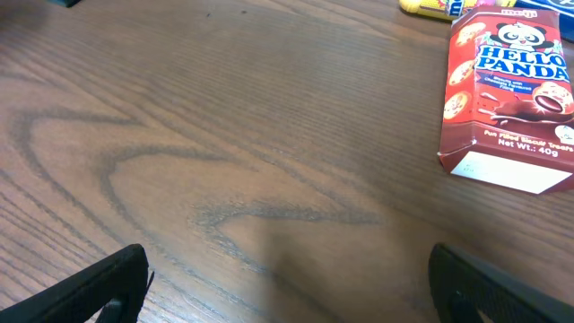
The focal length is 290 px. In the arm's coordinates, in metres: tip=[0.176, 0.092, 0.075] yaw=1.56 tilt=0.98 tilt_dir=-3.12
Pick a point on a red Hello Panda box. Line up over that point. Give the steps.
Red Hello Panda box: at (507, 135)
Going straight down, the gripper lands at: (291, 298)
Error right in the picture ≈ 0.129 m
Error up in the picture ≈ 0.082 m
Picture right, in the arm's axes = (cos(yaw), sin(yaw)) = (cos(1.56), sin(1.56)) = (0.011, 1.000)
Picture up, in the arm's axes = (-sin(yaw), cos(yaw)) = (-1.000, 0.011)
Move = error right × picture right + error up × picture up = 0.129 × (0.011, 1.000) + 0.082 × (-1.000, 0.011) = (-0.081, 0.130) m
Target = tip + move = (0.176, 0.092) + (-0.081, 0.130) = (0.095, 0.222) m
Length of the move = √((-0.081)² + 0.130²) = 0.153 m
Lined up already (within 0.02 m)? 0.153 ≥ 0.02, so no
